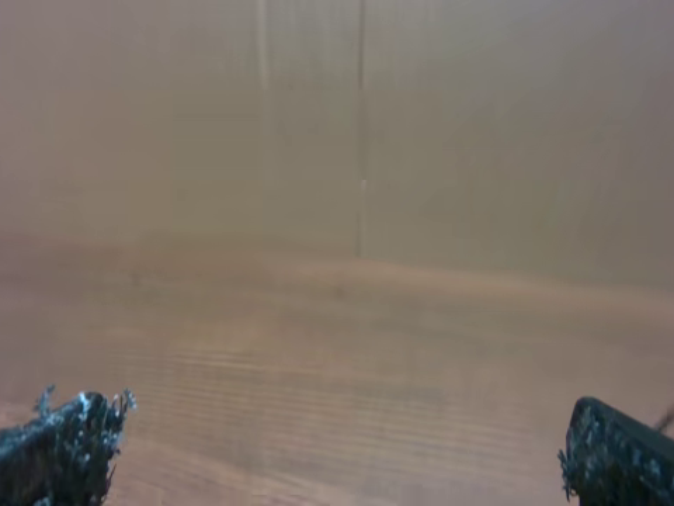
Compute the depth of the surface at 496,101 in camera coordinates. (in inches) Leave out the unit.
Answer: 21
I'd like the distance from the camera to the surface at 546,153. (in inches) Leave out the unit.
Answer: 21
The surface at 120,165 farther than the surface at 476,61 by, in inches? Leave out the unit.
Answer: 9
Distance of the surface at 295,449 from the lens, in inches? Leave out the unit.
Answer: 14
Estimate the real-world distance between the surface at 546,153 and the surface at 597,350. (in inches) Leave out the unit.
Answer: 9
